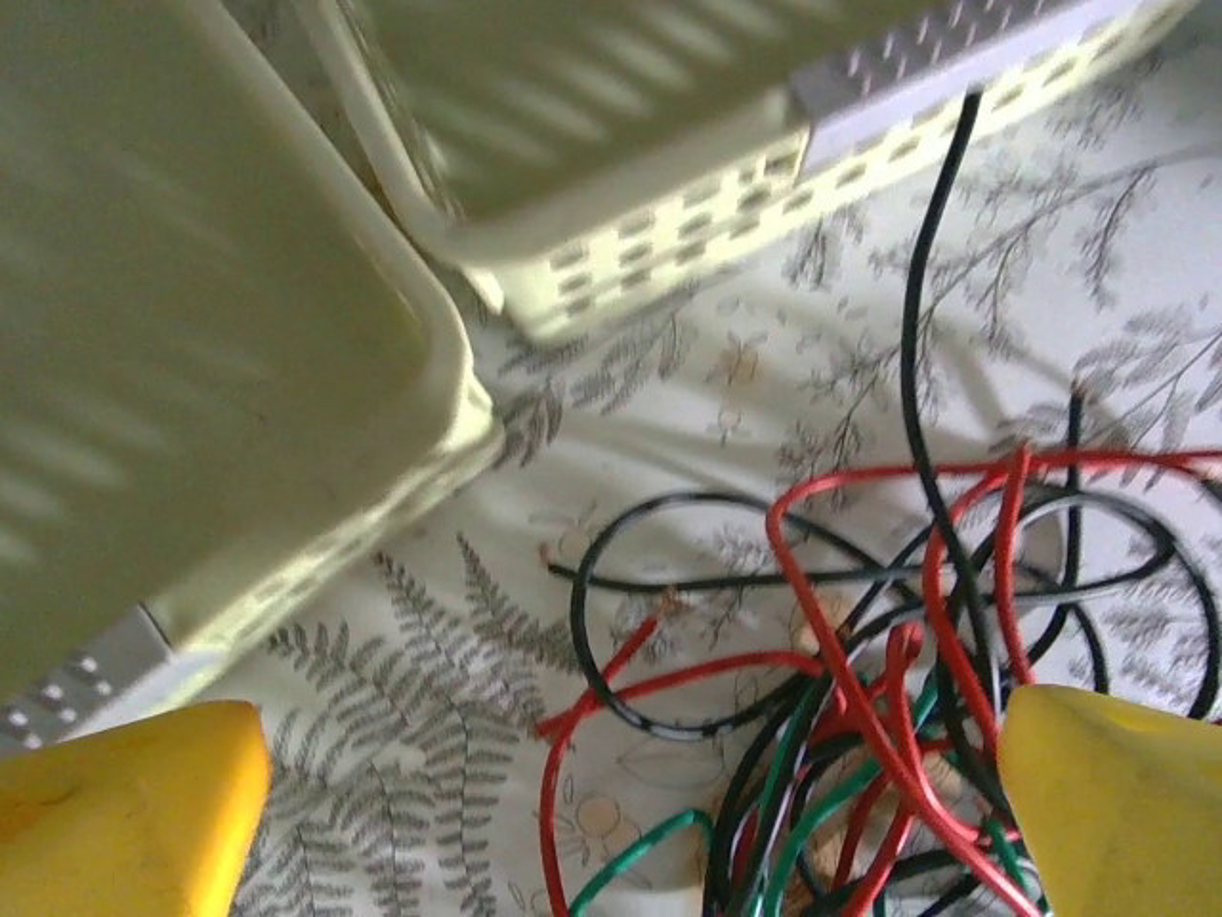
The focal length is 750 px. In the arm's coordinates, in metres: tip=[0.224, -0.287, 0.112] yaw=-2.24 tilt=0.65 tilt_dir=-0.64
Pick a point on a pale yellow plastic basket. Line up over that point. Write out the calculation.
Pale yellow plastic basket: at (587, 153)
Where the gripper would land: (639, 672)
Error right in the image: about -0.012 m
Error up in the image: about 0.140 m
Image right, in the arm's axes = (cos(yaw), sin(yaw)) = (cos(-2.24), sin(-2.24)) = (-0.620, -0.784)
Image up, in the arm's axes = (-sin(yaw), cos(yaw)) = (0.784, -0.620)
Move = error right * image right + error up * image up = -0.012 * (-0.620, -0.784) + 0.140 * (0.784, -0.620) = (0.117, -0.077) m
Target = tip + move = (0.224, -0.287) + (0.117, -0.077) = (0.341, -0.364) m
Distance to move = sqrt(0.117^2 + (-0.077)^2) = 0.140 m
Lined up to begin with (within 0.02 m)? 0.140 >= 0.02, so no
